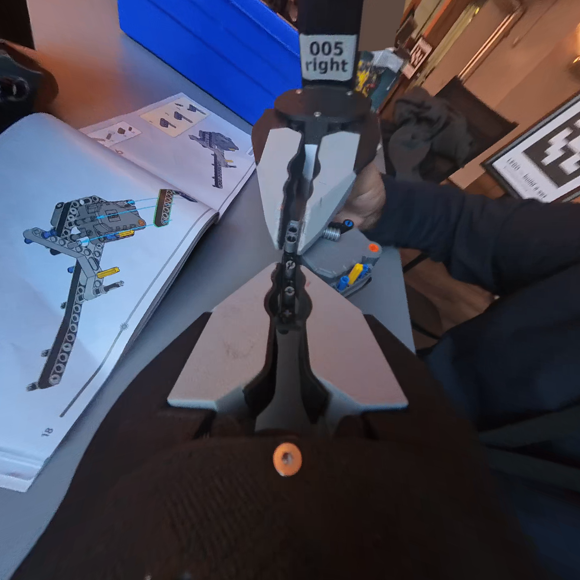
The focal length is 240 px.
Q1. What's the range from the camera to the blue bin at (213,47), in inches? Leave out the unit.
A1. 12.1

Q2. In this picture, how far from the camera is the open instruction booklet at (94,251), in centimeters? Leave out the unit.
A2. 13.9

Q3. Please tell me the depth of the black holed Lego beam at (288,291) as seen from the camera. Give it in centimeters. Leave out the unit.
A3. 12.8

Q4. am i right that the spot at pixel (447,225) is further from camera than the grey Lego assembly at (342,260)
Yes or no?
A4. Yes.

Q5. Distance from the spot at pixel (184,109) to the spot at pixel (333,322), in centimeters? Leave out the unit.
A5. 34.4

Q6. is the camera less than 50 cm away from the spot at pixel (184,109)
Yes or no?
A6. Yes.

